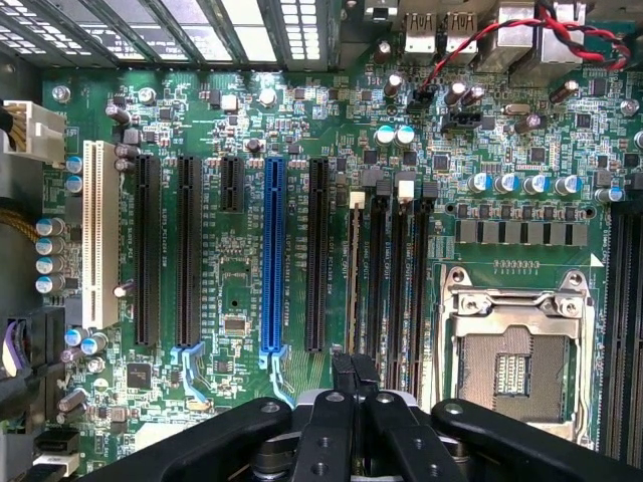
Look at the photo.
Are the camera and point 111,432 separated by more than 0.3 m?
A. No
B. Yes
A. No
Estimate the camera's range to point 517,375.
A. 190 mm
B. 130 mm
A. 190 mm
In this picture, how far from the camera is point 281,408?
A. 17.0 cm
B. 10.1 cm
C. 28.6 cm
B. 10.1 cm
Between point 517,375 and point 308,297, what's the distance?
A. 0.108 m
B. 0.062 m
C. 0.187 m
A. 0.108 m
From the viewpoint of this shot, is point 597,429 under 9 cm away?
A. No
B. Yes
A. No
